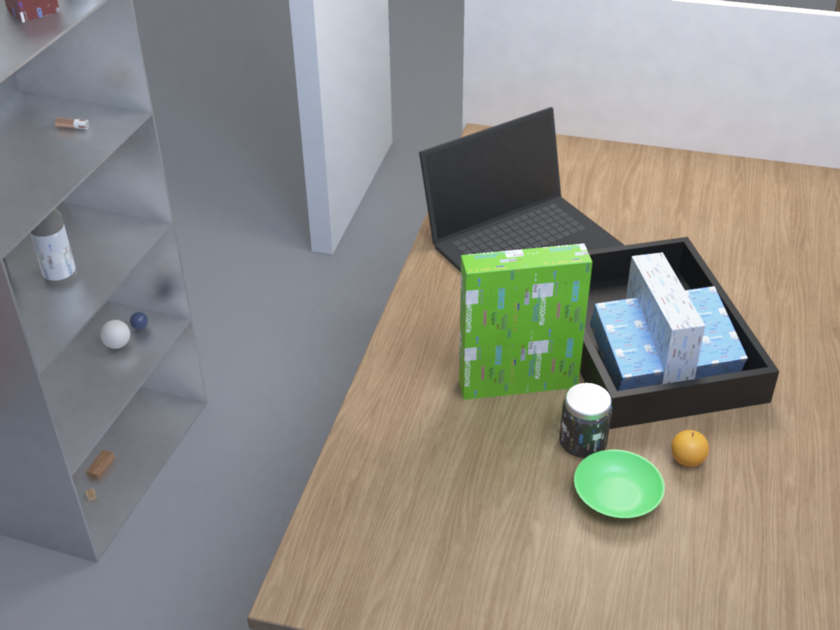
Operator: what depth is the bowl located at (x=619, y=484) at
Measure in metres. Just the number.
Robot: 1.77
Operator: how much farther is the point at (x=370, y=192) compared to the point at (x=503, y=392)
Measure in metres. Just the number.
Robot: 1.63
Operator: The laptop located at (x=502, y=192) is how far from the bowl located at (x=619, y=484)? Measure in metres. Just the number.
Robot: 0.77
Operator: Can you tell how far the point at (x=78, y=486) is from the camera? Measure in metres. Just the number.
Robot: 2.60
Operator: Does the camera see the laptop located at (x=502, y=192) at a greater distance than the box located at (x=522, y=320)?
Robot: yes
